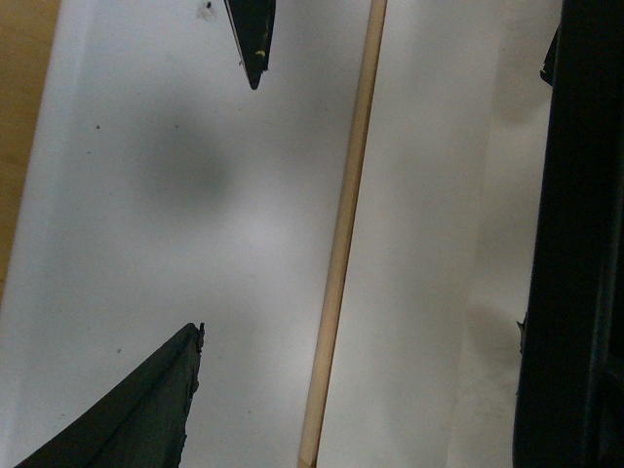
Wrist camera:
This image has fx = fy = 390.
Q1. Figure out the distance from the fingertips to the thin wood strip located at (342,245). Measure in millimetres.
A1. 161 millimetres in a straight line.

